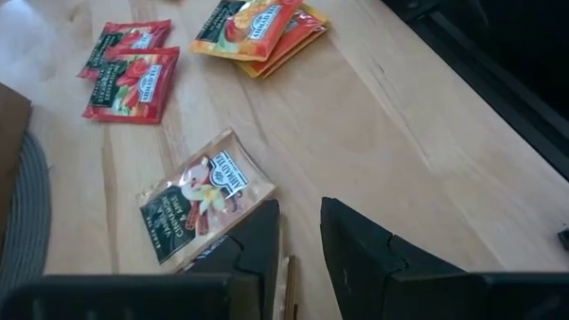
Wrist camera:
**Question:** Work out where to send the fingers, relative to themselves, to reach the orange-yellow tea bag near [245, 26]. Reply in plain English.
**Answer:** 2.7 centimetres left, 6.6 centimetres up and 13.9 centimetres forward to reach the orange-yellow tea bag near [245, 26].

**Question:** The red bag near [130, 94], left or right of the fingertips, and how much? Reply in plain English.
**Answer:** Estimate: 12.0 centimetres left.

**Question:** How far forward is the red bag near [130, 94], measured from the fingertips along where the gripper points? Reply in plain English.
**Answer:** 14.5 centimetres in the pointing direction.

